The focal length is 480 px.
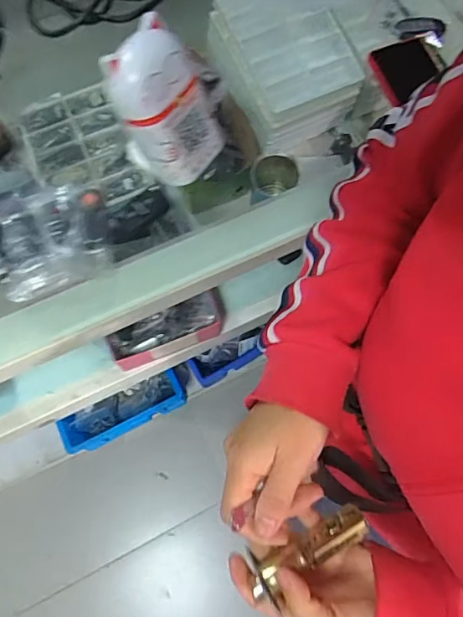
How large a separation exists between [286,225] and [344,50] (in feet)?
1.432

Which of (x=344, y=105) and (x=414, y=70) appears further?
(x=344, y=105)

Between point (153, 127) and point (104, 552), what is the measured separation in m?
1.120

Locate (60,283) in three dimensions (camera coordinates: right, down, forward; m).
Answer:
(-0.177, -0.026, 0.495)

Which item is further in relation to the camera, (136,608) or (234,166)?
(136,608)

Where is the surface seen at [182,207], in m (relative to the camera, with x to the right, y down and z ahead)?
(-0.087, -0.178, 0.834)

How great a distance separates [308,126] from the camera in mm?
842

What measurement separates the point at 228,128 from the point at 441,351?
0.647 metres

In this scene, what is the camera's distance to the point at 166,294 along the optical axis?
526mm

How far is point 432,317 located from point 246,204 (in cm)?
62.2

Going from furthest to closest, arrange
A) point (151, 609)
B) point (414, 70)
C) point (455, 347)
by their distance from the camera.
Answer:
point (151, 609), point (414, 70), point (455, 347)

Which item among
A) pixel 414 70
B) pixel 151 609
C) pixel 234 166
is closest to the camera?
pixel 414 70

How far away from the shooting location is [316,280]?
1.128 ft

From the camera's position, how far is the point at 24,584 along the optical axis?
3.894ft

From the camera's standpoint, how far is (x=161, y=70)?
0.448 m

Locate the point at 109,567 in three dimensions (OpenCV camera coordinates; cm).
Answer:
(-30.8, 65.1, 121.1)

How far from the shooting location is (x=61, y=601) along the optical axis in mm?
1186

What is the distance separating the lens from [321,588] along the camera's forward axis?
0.339m

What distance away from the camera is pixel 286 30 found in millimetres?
793

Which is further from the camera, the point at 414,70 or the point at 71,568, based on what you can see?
the point at 71,568

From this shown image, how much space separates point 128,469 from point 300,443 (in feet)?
3.579

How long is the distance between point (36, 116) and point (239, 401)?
855 millimetres

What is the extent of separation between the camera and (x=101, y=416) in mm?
1186
